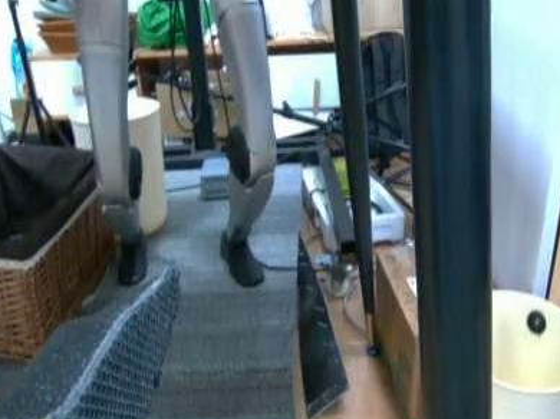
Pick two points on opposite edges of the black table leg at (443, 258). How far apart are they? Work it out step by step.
Actual span ≈ 4.3 cm
Endpoints: (416, 259), (488, 258)
Span in the image = sqrt((488 - 416)^2 + (259 - 258)^2) = 72 px
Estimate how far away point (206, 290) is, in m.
1.169
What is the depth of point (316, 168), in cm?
190.6
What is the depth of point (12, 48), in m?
2.270
